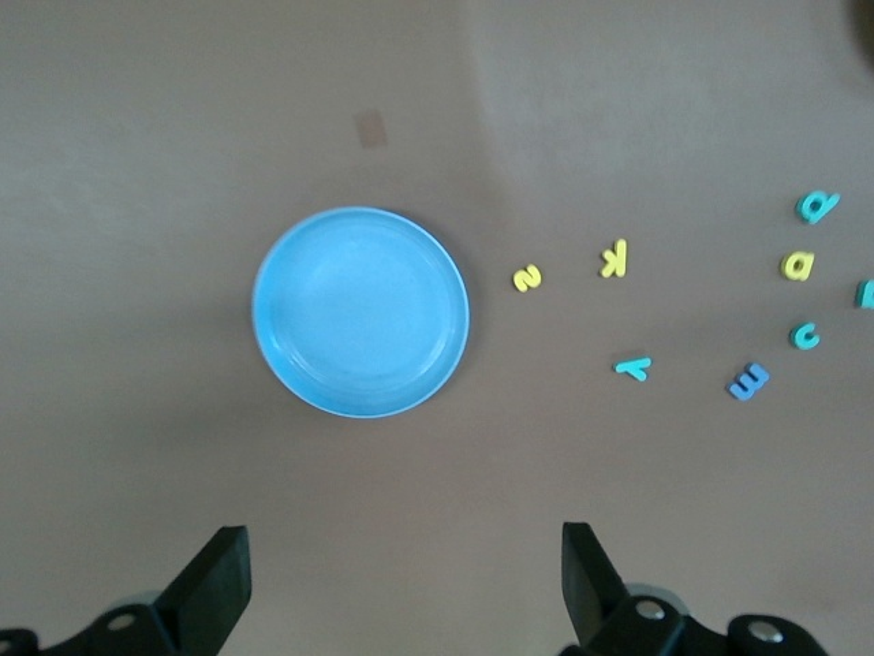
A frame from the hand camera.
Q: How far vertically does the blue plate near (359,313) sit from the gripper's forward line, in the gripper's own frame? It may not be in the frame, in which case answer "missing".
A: 5.1 centimetres up in the tool frame.
